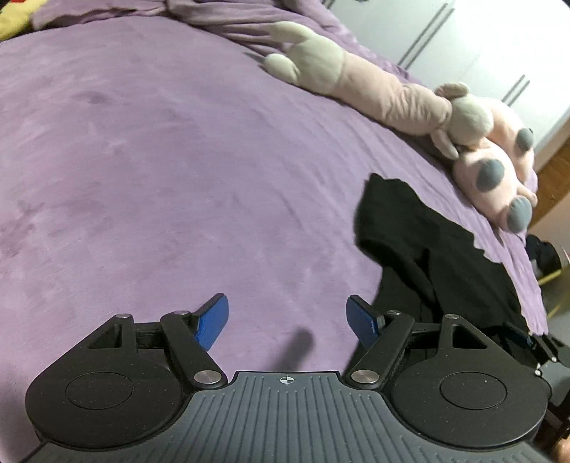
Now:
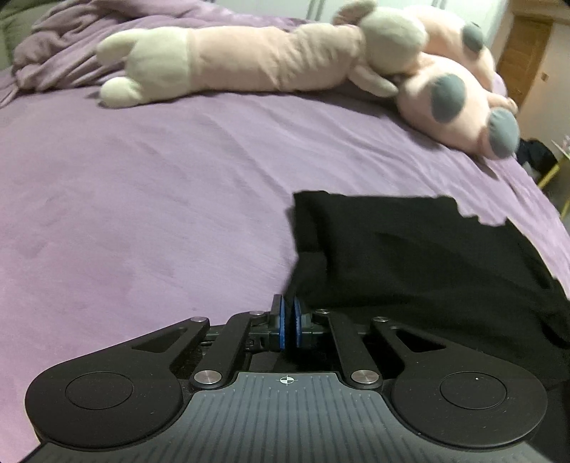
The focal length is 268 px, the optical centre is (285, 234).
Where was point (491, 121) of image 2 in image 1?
[513, 203]
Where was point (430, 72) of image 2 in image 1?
[485, 153]
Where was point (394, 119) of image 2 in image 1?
[447, 176]
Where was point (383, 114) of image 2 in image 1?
[441, 169]
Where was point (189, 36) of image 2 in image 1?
[344, 55]
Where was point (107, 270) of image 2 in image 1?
[313, 175]
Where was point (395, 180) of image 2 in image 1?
[443, 210]
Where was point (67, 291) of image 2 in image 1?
[288, 173]
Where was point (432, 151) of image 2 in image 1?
[466, 208]
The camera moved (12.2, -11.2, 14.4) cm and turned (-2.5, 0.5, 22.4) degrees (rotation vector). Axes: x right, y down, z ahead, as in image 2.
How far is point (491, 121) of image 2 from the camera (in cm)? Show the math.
Match in image 1: (513, 203)
Lens distortion: too large to triangulate
Depth ≈ 38.9 cm
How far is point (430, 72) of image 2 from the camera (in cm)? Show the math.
Match in image 1: (485, 153)
Lens distortion: too large to triangulate
Depth ≈ 41.7 cm
